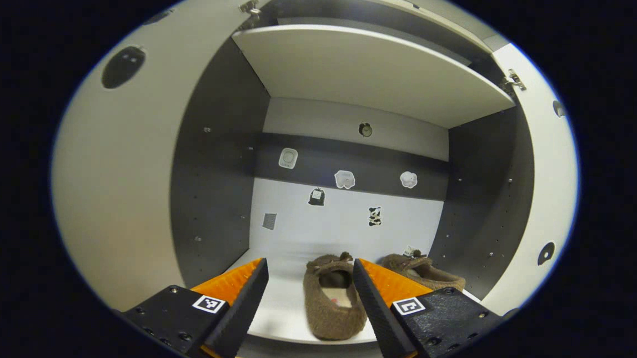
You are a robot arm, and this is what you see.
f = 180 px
Q1. What's the camera's distance to the surface at (x=378, y=291)? Use a full sentence.
A1. The surface at (x=378, y=291) is at a depth of 0.084 m.

Q2. Estimate the camera's range to the surface at (x=224, y=87). Use a full sentence.
A2. Looking through the camera, the surface at (x=224, y=87) is about 0.179 m away.

Q3. Is the surface at (x=431, y=226) in front of the shoe cabinet at (x=219, y=165), as seen from the camera? Answer yes or no.
A3. No

Q4. How far is the surface at (x=376, y=134) to the shoe cabinet at (x=219, y=165)? Use a full sentence.
A4. As the crow flies, the surface at (x=376, y=134) to the shoe cabinet at (x=219, y=165) is 0.318 m.

Q5. the depth at the surface at (x=406, y=150)? Use a full sentence.
A5. Measured from the camera, the surface at (x=406, y=150) is 0.368 m away.

Q6. Which is closer: the surface at (x=261, y=285), the surface at (x=376, y=134)? Use a full sentence.
A6. Between the surface at (x=261, y=285) and the surface at (x=376, y=134), the one closer to the camera is the surface at (x=261, y=285).

Q7. Let me know the depth of the surface at (x=253, y=127). Use a full sentence.
A7. Relative to the camera, the surface at (x=253, y=127) sits at a depth of 0.318 m.

